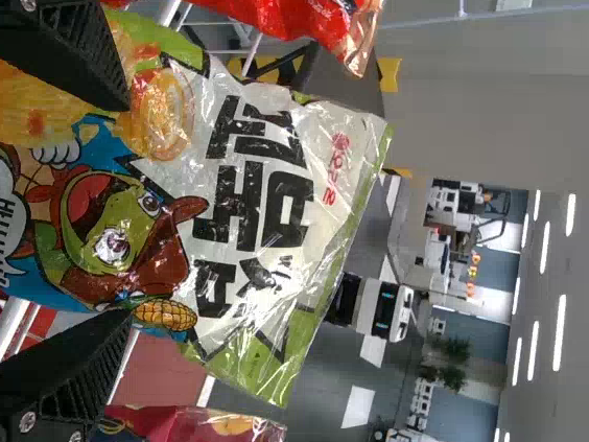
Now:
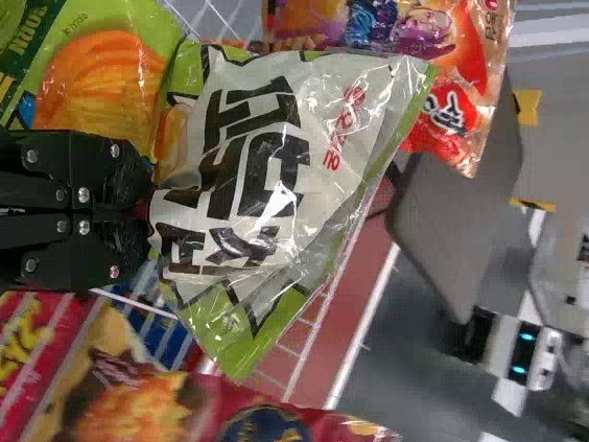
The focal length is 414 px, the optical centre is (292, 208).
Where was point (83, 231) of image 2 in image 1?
moved
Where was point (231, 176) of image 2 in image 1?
moved
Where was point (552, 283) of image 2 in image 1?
[406, 247]
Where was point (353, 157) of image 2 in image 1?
moved
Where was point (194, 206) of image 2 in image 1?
moved
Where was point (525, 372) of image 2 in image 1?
[387, 327]
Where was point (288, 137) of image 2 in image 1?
moved
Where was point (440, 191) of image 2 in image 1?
hidden
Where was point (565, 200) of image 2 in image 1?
[419, 165]
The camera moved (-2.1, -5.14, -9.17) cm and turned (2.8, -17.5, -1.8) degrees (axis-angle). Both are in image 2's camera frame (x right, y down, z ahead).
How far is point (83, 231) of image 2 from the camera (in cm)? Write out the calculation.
Same point in image 1: it moved, so can't triangulate
Depth by eye ≈ 13.3 cm
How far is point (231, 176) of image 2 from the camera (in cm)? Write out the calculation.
Same point in image 1: it moved, so can't triangulate
Depth by eye ≈ 16.1 cm
